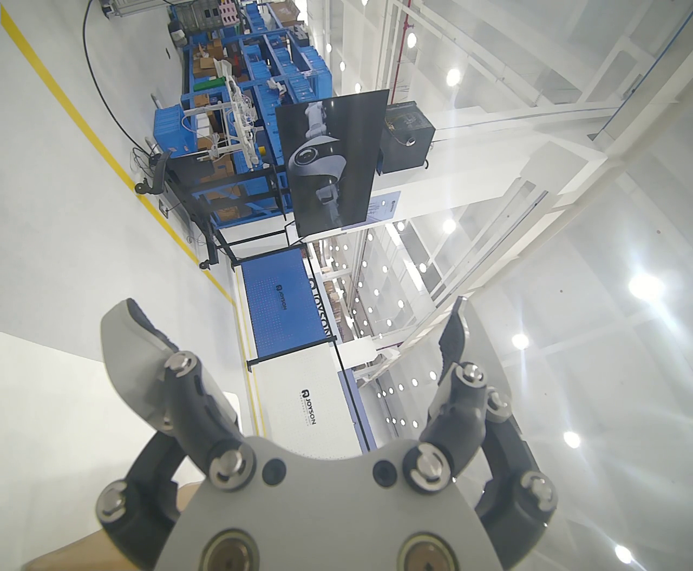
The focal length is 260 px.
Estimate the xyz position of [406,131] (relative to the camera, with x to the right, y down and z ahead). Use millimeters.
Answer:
(818, -1729, 2756)

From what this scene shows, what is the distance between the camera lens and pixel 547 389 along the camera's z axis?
4.210 m

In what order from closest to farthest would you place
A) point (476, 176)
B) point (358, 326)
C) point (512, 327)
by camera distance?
point (476, 176) < point (512, 327) < point (358, 326)

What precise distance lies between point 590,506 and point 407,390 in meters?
4.581

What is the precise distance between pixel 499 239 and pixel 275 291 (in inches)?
154.49

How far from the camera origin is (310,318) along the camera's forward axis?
340.9 centimetres

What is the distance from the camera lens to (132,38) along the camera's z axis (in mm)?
2149

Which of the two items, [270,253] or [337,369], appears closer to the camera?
[337,369]

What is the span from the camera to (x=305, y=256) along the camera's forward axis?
151.68 inches

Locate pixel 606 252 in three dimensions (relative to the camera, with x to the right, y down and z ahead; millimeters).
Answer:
(3726, -518, 3257)

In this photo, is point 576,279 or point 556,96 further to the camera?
point 576,279

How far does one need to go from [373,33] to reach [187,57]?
142.47 inches

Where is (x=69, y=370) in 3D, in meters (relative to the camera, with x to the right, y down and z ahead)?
(-0.278, 0.085, 0.257)

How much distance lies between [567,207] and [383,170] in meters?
2.848

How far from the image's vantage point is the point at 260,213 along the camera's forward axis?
10.149 feet

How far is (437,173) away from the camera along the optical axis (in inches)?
122.67

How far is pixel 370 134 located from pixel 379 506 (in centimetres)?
247.2

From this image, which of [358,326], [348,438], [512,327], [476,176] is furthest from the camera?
[358,326]

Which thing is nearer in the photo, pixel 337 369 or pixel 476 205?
pixel 337 369

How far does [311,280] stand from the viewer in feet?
12.190

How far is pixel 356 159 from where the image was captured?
2274 mm

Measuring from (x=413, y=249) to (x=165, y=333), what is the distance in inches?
241.25

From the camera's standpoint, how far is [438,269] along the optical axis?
20.166ft
